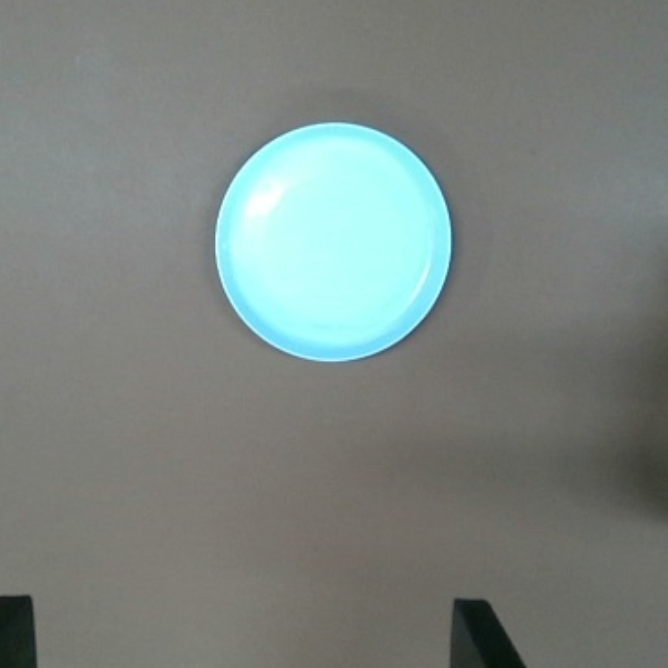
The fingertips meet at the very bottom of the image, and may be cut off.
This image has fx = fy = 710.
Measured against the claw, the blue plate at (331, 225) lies right.
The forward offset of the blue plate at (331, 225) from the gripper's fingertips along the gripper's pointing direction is 0.42 metres.
